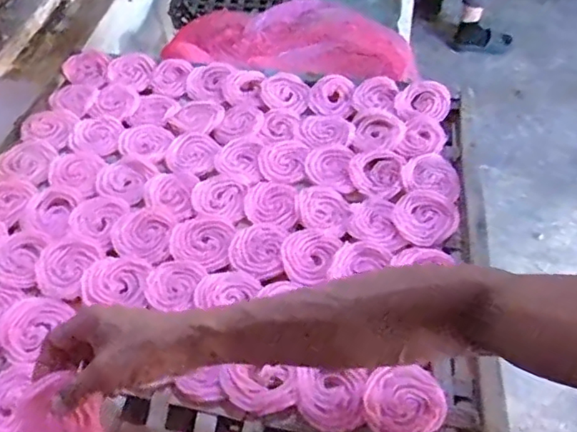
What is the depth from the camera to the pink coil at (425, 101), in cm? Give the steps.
Edges: (394, 101), (450, 101)
Real size across the line of sight: about 7.7 cm
Size in pixels = 450 - 394 = 56 px
Focal length: about 570 px
Depth = focal length * real size / size in pixels = 570 * 7.7 / 56 = 78.4 cm
